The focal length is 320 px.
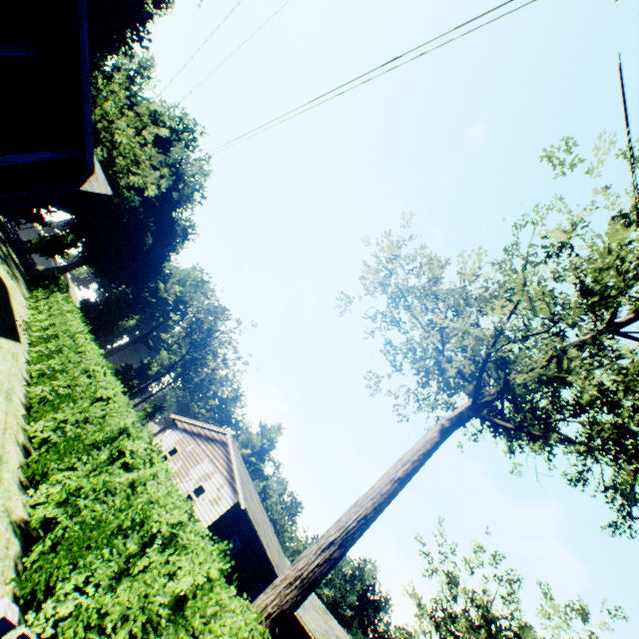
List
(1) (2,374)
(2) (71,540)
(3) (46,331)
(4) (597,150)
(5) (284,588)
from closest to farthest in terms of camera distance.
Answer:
1. (2) (71,540)
2. (5) (284,588)
3. (4) (597,150)
4. (1) (2,374)
5. (3) (46,331)

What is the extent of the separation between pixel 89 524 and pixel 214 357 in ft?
174

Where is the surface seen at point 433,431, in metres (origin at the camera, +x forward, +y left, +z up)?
(9.17, -3.28, -3.22)

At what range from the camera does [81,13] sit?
28.9 feet

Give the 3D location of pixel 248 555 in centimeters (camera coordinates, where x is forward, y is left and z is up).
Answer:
(1972, 441, -1457)

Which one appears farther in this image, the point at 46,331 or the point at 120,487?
the point at 46,331

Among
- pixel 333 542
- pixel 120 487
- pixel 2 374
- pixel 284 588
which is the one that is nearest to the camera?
pixel 120 487

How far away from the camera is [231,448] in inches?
849

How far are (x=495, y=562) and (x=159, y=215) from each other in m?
67.0

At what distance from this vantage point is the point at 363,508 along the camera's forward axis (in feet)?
24.1

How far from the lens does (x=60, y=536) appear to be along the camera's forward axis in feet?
15.1

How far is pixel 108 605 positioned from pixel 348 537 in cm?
465

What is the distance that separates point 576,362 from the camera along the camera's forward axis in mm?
7211

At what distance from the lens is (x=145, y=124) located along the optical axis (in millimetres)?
57062

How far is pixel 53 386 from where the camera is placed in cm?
1021

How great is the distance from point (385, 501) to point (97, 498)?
238 inches

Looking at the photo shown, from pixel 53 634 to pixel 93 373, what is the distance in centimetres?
643

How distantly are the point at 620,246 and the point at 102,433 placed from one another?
12773 mm

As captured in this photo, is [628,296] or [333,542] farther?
[628,296]

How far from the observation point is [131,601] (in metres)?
3.78

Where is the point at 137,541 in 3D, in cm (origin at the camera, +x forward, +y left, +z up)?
(466, 266, -324)

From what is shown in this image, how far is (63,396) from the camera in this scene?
879cm

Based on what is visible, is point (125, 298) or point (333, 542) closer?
point (333, 542)
